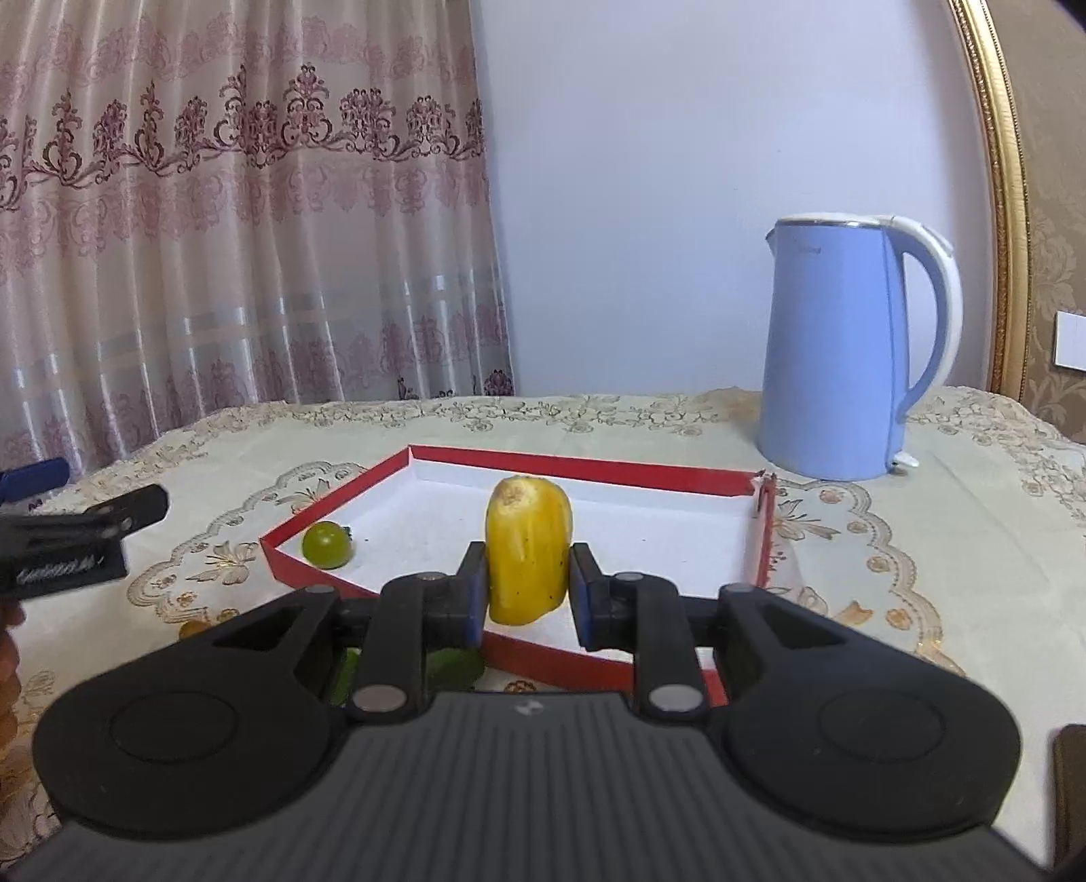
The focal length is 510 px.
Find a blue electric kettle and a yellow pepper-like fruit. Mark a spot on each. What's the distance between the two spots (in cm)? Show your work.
Blue electric kettle: pixel (839, 396), depth ~ 37.3 cm
Yellow pepper-like fruit: pixel (529, 519), depth ~ 12.4 cm
Gap in the image plane ~ 26.9 cm
Depth gap = 37.3 - 12.4 = 24.9 cm
Total distance = sqrt(gap in the image plane**2 + depth gap**2) = sqrt(26.9**2 + 24.9**2) = 36.7 cm
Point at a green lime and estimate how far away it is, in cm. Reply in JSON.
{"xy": [326, 543], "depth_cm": 32.5}
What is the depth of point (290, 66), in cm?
83.4
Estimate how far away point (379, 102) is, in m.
1.056
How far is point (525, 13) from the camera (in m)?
1.038
